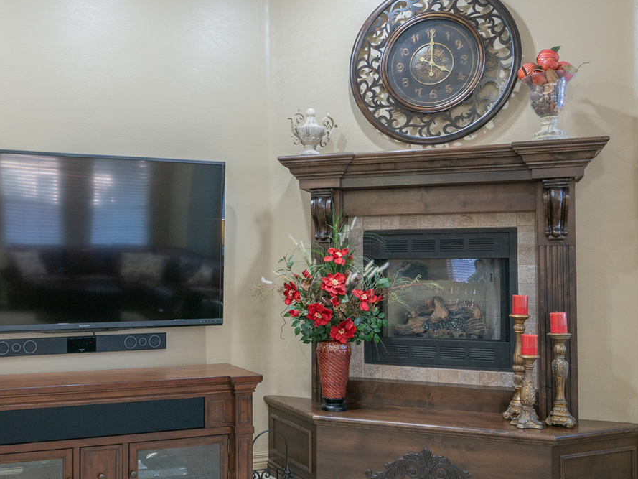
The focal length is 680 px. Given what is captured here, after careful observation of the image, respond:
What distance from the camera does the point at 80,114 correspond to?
11.2ft

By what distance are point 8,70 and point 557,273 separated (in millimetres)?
2867

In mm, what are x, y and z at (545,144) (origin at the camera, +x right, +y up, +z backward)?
(1009, 432, -3439)

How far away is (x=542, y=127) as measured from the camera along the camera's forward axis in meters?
3.54

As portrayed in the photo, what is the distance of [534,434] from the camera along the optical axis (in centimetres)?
329

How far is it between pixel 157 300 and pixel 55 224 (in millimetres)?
643

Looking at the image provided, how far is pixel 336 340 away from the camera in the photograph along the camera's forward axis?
3.49m

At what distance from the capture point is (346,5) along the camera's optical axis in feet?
13.1

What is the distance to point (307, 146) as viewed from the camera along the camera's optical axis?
3717 mm

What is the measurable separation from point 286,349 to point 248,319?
0.28 meters

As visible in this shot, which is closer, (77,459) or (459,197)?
(77,459)

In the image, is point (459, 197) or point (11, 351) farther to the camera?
point (459, 197)

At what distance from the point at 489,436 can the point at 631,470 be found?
2.39 ft

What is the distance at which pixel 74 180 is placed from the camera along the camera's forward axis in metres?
3.21

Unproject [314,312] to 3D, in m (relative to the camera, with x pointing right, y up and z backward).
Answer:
(-0.04, -0.36, -3.44)

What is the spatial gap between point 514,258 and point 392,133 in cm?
90

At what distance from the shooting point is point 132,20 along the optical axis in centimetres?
361

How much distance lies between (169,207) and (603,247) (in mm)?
2162

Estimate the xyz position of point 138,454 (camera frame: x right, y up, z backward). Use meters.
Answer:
(-0.81, -0.97, -2.94)

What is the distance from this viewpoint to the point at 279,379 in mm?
3895

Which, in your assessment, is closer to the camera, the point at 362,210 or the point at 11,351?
the point at 11,351
